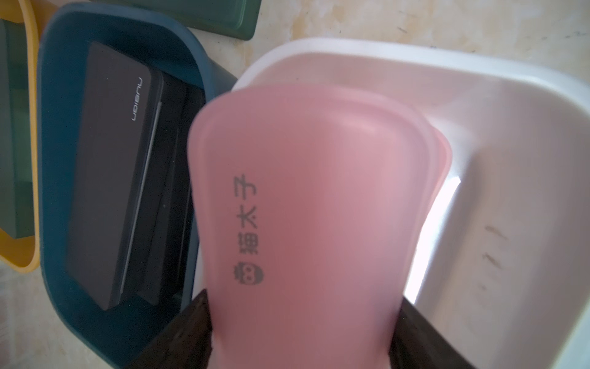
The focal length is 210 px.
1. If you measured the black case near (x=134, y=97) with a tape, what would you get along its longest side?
18.2 cm.
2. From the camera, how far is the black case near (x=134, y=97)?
13.2 cm.
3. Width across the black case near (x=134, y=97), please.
7.1 cm.
